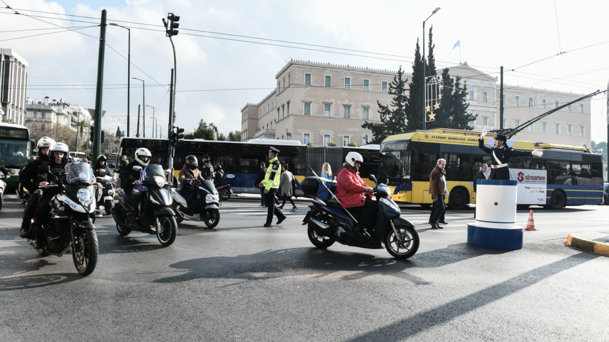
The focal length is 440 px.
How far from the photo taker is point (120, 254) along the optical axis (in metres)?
6.42

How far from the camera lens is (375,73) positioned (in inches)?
2341

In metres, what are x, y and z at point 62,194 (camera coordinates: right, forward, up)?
(-2.94, 5.31, -0.28)

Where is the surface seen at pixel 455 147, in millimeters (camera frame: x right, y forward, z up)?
(6608, 19094, 1035)

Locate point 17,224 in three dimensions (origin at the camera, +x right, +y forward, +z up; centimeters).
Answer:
(-602, 918, -112)

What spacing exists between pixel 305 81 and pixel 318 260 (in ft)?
172

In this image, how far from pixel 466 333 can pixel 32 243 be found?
5375mm

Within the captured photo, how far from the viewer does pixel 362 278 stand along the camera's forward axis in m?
5.35

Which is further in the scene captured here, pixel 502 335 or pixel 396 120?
pixel 396 120

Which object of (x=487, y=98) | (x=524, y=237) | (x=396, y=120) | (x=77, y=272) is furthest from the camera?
(x=487, y=98)

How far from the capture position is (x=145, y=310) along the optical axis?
3885 millimetres

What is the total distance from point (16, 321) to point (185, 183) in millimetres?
6582

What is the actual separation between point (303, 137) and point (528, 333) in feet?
176

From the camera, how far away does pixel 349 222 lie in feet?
22.4

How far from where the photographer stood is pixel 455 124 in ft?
150

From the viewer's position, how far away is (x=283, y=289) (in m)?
4.73

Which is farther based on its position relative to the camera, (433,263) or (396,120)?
(396,120)

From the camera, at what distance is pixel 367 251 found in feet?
24.1

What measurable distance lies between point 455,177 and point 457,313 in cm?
1569

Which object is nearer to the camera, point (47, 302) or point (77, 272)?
point (47, 302)

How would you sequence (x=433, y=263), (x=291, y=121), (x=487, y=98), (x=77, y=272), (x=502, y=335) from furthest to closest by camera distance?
1. (x=487, y=98)
2. (x=291, y=121)
3. (x=433, y=263)
4. (x=77, y=272)
5. (x=502, y=335)

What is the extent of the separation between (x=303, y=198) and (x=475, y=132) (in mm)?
10240

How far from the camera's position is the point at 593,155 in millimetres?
22141
